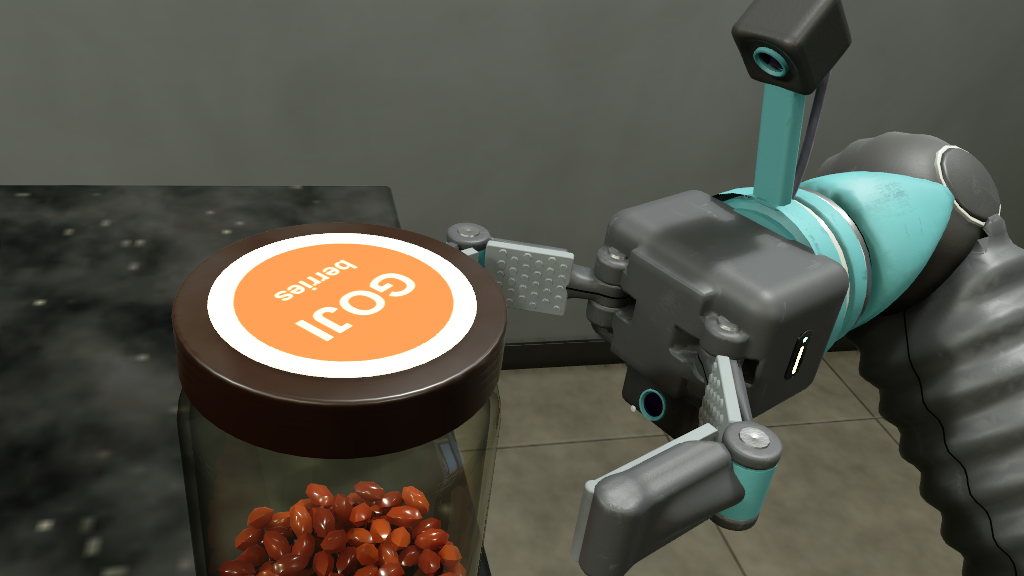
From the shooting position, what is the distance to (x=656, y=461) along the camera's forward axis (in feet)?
0.663

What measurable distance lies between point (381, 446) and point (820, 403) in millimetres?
2272

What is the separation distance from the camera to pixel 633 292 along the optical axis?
279mm

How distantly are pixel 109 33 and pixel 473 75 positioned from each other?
70.0cm

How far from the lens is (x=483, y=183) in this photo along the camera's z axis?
75.62 inches

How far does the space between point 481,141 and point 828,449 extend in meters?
1.143

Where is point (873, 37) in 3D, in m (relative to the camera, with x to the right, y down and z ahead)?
(0.837, -0.580, 1.951)

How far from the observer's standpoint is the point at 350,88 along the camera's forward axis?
173.2 centimetres

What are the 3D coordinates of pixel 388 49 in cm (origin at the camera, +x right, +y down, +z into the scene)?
(-25.0, -48.3, 170.7)

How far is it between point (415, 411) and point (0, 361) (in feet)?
0.796

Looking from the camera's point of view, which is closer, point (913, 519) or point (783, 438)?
point (913, 519)

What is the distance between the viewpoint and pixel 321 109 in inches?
68.56

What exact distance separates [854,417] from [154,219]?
2122 mm

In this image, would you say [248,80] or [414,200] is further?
[414,200]

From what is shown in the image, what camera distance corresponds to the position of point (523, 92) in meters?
1.824

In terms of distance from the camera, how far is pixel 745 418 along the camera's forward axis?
0.222m

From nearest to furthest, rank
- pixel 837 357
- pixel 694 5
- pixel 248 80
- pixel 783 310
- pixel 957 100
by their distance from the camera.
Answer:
pixel 783 310 → pixel 248 80 → pixel 694 5 → pixel 957 100 → pixel 837 357

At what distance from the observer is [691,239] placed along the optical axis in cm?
27.4

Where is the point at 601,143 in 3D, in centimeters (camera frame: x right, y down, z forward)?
(20.5, -33.2, 193.6)

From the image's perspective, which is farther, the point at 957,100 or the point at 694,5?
the point at 957,100

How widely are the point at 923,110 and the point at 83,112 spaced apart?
1912mm

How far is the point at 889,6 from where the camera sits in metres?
1.918

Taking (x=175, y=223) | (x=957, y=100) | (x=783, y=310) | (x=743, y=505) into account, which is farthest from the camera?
(x=957, y=100)
